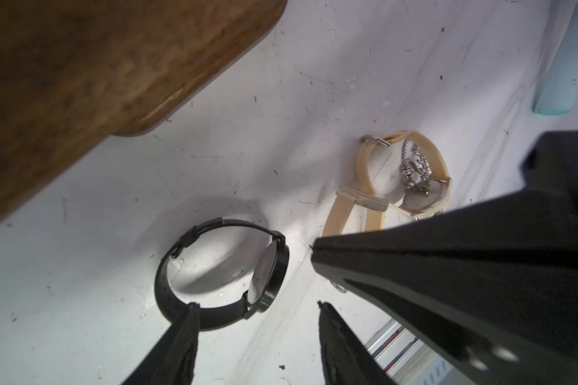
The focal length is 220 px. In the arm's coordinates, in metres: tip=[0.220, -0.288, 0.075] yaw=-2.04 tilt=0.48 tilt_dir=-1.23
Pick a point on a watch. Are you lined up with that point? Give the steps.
Watch: pixel (220, 319)
Spot straight below the gripper: (233, 260)
Offset right in the picture ≈ -0.011 m
Offset up in the picture ≈ -0.028 m
Picture right, in the arm's axes = (cos(yaw), sin(yaw)) = (cos(-2.04), sin(-2.04)) = (-0.452, -0.892)
Picture up, in the arm's axes = (-sin(yaw), cos(yaw)) = (0.892, -0.452)
Move = offset right × picture right + offset up × picture up = -0.011 × (-0.452, -0.892) + (-0.028) × (0.892, -0.452) = (-0.020, 0.022) m
New position = tip + move = (0.220, -0.288) + (-0.020, 0.022) = (0.200, -0.266) m
Length of the move = √((-0.020)² + 0.022²) = 0.030 m
Lined up (within 0.02 m)? 0.030 ≥ 0.02, so no
